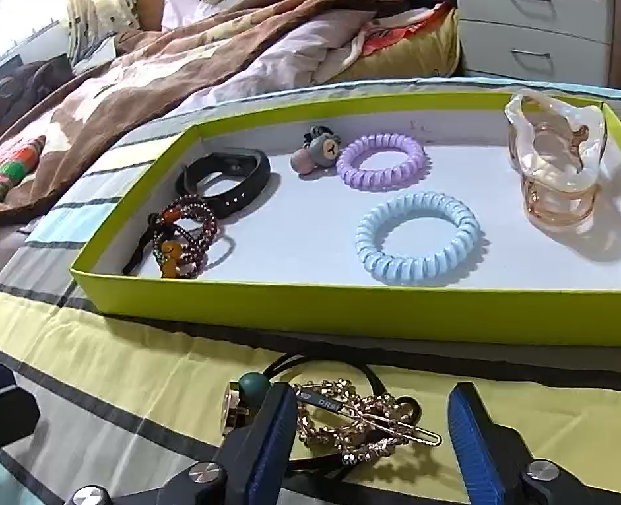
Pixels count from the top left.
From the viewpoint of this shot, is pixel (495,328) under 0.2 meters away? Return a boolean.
True

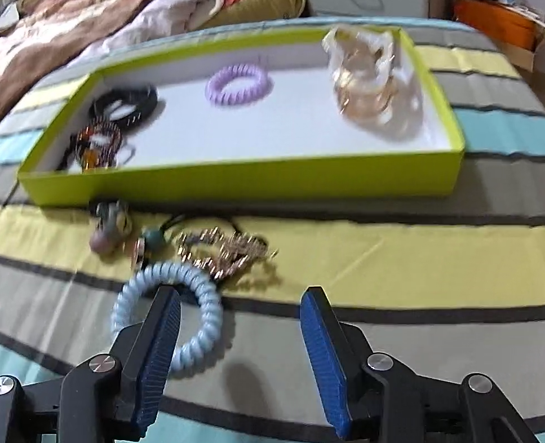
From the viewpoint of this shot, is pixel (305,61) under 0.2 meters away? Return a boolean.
False

